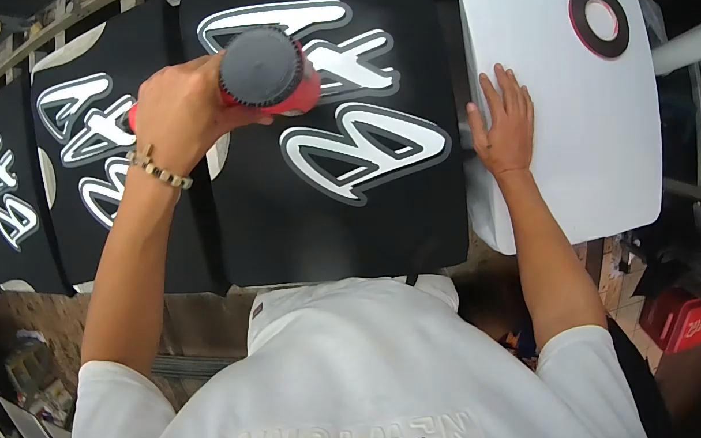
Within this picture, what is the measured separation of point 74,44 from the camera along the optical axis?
500 millimetres

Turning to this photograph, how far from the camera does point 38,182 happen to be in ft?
1.896

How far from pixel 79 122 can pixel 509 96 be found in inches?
31.04

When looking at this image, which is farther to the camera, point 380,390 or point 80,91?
point 80,91

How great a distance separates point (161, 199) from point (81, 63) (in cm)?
53.6

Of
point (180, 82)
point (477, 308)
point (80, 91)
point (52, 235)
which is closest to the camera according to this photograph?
point (180, 82)

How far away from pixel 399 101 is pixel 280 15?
0.235m

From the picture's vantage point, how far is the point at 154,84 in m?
0.265

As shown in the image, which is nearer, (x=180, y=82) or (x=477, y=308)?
(x=180, y=82)

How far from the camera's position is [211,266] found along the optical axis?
603 mm

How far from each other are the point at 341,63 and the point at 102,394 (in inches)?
20.67

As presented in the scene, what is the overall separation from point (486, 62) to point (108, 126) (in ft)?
2.223

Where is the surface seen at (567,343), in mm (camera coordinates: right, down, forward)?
(209, 120, 278)

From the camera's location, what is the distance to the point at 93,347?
10.94 inches

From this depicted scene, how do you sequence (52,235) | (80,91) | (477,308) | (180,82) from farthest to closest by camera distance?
(477,308) > (52,235) > (80,91) > (180,82)

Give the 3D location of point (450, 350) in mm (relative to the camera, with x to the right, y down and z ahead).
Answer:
(99, 128, 321)

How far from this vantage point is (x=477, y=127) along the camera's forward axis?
0.489 meters

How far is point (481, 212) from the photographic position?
1.984ft

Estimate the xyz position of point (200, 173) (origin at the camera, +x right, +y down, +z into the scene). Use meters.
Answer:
(-0.252, -0.077, 0.560)

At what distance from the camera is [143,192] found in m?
0.273

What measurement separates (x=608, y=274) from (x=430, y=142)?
147.4cm

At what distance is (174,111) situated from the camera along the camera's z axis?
0.264 meters
